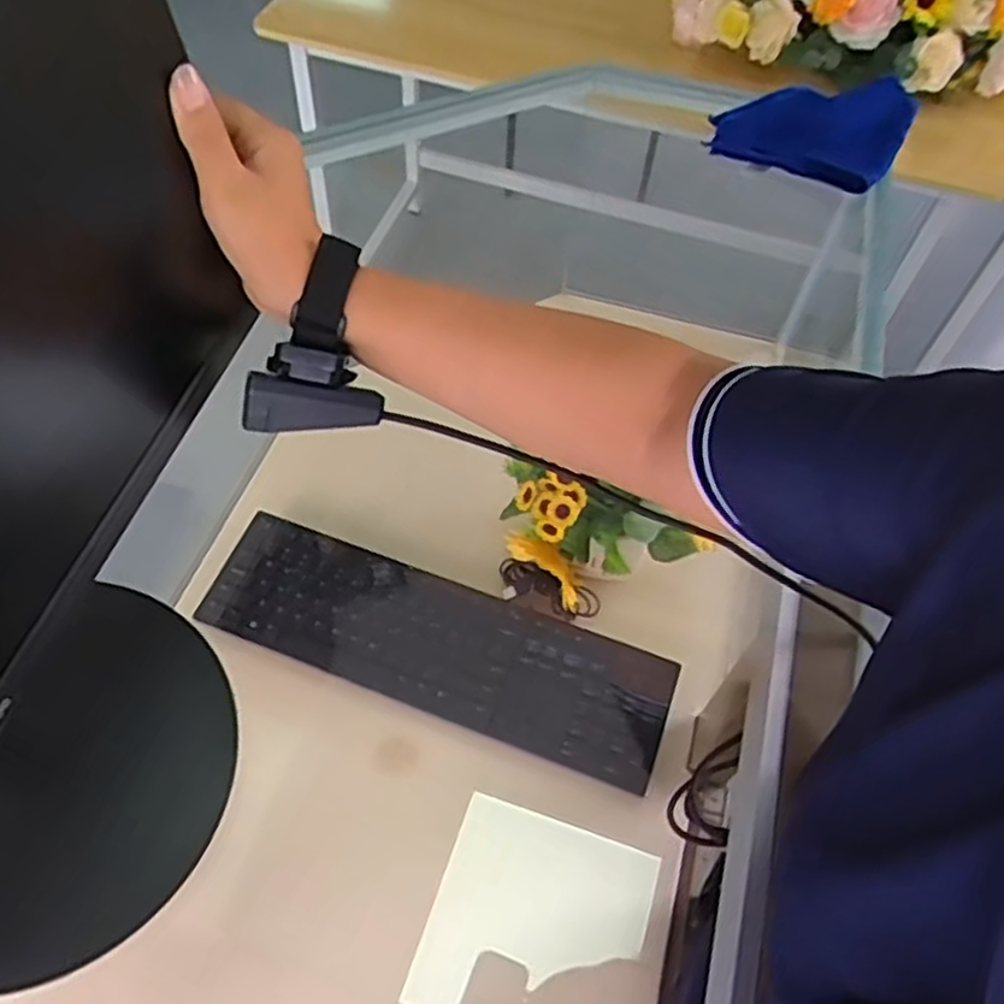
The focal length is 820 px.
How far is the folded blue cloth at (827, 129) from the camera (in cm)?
74.6
